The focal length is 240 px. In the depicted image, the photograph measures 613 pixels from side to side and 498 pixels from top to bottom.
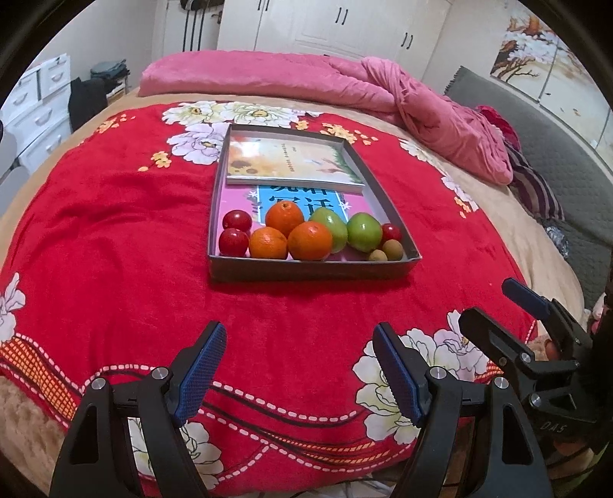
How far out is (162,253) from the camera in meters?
0.209

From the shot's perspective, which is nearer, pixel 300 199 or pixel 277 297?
pixel 277 297

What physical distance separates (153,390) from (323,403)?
145mm

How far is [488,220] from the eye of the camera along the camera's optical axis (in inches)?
15.91

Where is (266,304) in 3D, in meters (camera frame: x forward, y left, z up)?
(0.208, 0.031, -0.038)

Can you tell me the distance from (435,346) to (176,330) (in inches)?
10.00

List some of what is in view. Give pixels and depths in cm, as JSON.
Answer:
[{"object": "red flowered blanket", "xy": [114, 229], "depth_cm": 21.5}, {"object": "shallow grey cardboard box", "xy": [306, 270], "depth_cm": 21.6}, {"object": "pink quilt", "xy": [306, 79], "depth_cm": 60.7}]

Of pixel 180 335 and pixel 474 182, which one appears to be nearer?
pixel 180 335

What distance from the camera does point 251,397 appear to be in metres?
0.157

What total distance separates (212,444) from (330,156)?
0.434 meters

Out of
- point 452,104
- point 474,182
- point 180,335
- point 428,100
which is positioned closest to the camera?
point 180,335

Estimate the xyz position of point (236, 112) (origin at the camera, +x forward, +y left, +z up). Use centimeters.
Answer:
(43.8, 14.6, 33.5)

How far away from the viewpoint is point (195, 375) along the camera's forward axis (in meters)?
0.079

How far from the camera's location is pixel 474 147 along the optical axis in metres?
0.579

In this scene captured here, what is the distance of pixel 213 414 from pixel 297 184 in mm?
288

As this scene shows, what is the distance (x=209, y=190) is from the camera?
27.6 centimetres

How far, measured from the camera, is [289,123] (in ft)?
1.483

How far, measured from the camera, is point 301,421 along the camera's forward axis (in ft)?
0.511
